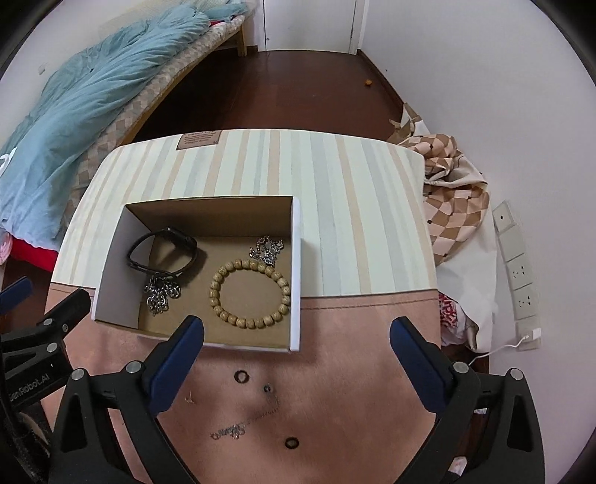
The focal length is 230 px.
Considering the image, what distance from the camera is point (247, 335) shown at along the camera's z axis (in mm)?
203

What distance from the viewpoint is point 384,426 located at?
16.7cm

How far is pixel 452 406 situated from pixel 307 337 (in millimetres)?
168

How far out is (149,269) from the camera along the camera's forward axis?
7.45 inches

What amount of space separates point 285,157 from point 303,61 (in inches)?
71.14

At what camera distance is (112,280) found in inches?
6.42

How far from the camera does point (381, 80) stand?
1.23m

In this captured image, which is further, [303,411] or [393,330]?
[303,411]

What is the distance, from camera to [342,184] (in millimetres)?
277

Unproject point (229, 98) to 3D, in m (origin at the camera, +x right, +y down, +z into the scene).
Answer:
(-0.401, -0.921, 1.104)

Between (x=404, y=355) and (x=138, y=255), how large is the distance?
25.3 centimetres

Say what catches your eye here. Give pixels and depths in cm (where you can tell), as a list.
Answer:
- striped bench (357, 208): 26.3 cm
- thin necklace (242, 424)
- beaded bracelet (250, 293)
- bed (93, 93)

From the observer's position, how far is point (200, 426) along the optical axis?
16.3 centimetres

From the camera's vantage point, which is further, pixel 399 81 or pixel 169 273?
pixel 399 81

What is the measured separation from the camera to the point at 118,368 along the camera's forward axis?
0.584 ft

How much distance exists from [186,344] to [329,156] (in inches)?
11.34

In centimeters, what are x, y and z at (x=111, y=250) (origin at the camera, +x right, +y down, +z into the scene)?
(-17.2, -0.2, 16.3)

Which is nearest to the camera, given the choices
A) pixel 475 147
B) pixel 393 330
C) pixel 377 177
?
pixel 393 330
